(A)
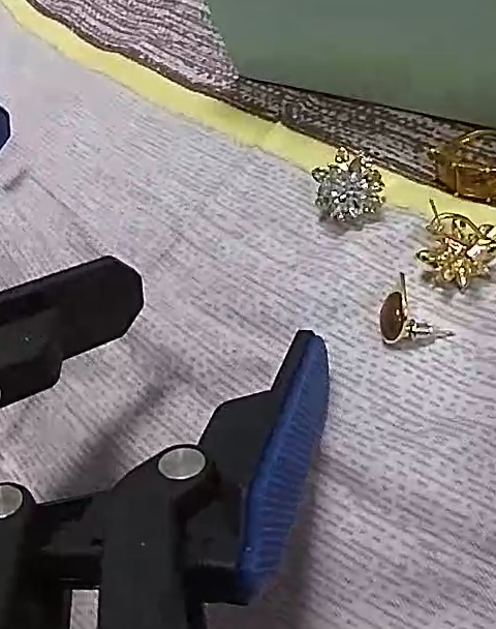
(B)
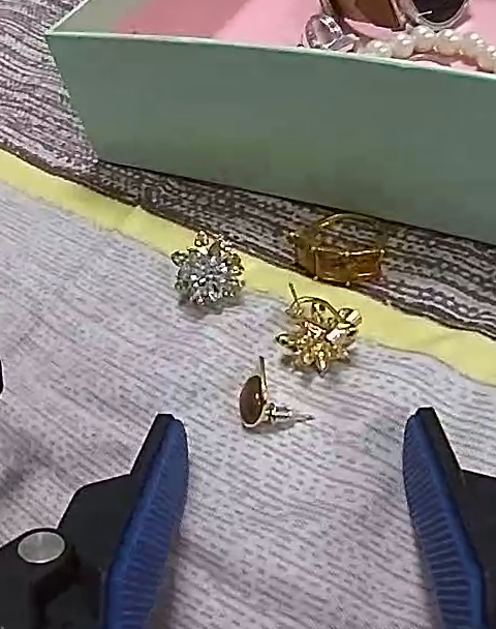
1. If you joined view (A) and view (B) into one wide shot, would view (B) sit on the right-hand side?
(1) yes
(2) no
(1) yes
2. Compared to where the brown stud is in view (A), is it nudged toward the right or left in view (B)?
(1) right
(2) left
(2) left
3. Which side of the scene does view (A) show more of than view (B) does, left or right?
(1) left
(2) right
(1) left
